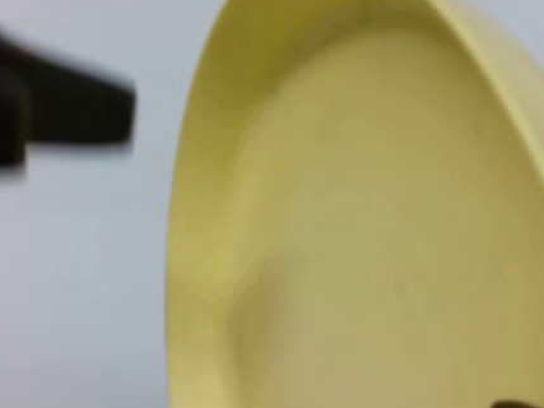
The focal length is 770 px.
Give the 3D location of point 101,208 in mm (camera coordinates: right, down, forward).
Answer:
(-142, 4, 644)

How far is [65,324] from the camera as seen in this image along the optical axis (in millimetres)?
703

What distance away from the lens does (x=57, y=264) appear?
68.8cm

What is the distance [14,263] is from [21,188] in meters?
0.077

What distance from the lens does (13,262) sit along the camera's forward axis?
71.7cm

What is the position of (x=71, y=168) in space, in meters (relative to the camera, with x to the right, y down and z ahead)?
(-0.167, -0.029, 0.651)

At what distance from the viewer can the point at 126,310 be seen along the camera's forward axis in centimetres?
65.9

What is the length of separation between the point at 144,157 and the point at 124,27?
97 millimetres

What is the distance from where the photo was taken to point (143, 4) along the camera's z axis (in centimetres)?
57.8

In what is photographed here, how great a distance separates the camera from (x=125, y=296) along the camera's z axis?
25.81 inches

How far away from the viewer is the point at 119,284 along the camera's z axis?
656mm

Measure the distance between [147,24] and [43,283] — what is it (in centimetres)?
26.5

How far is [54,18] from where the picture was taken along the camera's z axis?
0.626 metres

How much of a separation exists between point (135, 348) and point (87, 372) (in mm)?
71

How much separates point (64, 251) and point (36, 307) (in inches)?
2.98

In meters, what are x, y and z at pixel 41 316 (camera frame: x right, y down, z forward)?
(-0.215, 0.105, 0.717)

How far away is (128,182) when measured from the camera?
2.043 ft

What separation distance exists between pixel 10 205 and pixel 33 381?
17.7 cm
